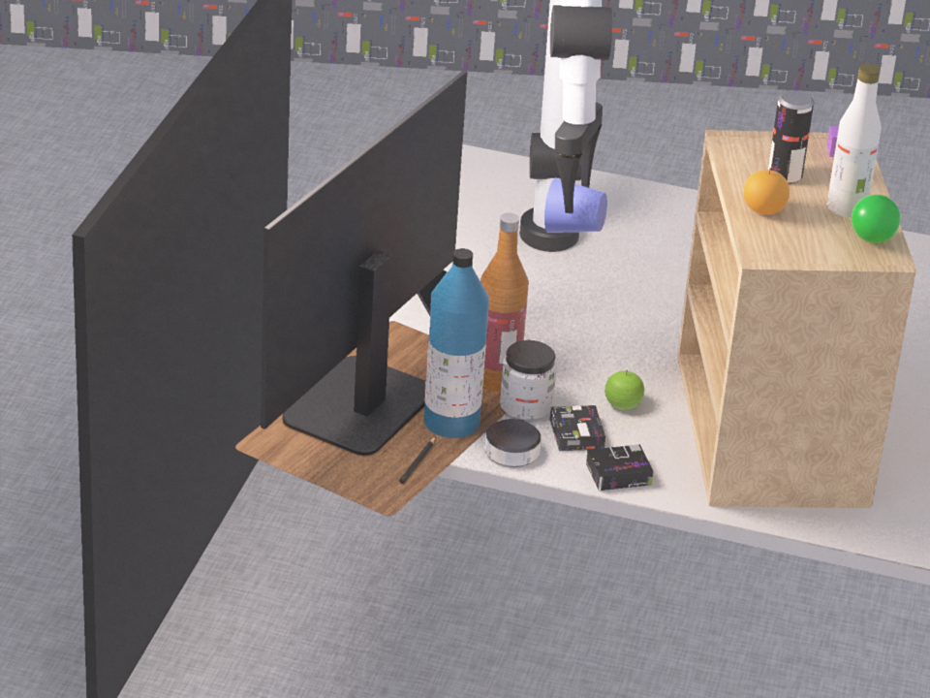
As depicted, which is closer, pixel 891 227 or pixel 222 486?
pixel 891 227

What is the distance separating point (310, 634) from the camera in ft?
15.612

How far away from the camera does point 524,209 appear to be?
15.186ft

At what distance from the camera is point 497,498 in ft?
16.801

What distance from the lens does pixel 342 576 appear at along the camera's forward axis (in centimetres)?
489.9

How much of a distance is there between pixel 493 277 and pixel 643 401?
32.6 cm

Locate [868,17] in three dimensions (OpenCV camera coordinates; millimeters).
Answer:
(993, -814, 6444)

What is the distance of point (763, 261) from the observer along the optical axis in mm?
3735

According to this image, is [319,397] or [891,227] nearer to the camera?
[891,227]

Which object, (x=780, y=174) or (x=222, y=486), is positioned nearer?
(x=780, y=174)

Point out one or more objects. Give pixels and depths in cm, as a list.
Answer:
- box [619, 467]: 397.5 cm

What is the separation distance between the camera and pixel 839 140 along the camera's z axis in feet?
12.469

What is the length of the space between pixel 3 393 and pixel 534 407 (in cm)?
160.9

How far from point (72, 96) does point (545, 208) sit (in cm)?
258.1

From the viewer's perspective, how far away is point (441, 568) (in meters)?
4.935

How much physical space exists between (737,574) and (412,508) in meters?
0.641

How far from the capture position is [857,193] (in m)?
3.827

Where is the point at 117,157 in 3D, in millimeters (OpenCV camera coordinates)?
(-809, -446, 6101)
